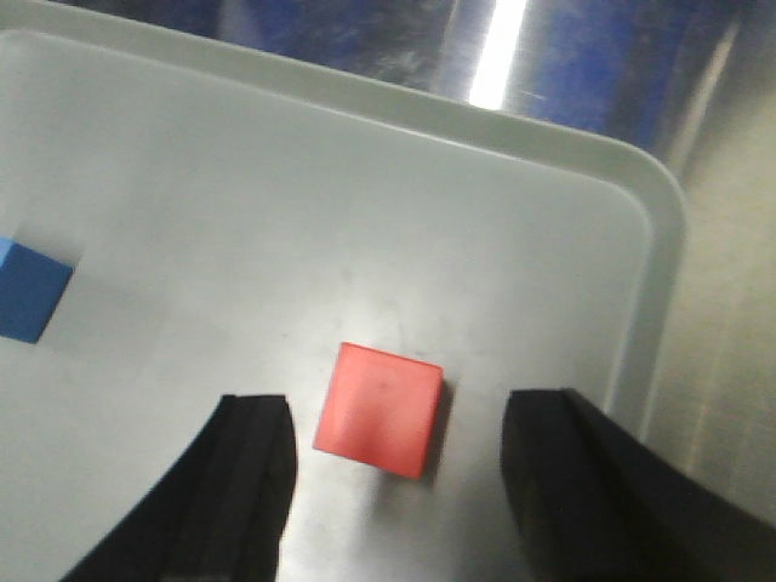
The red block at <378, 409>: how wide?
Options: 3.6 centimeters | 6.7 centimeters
3.6 centimeters
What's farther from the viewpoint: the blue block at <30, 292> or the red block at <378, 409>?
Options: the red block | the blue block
the blue block
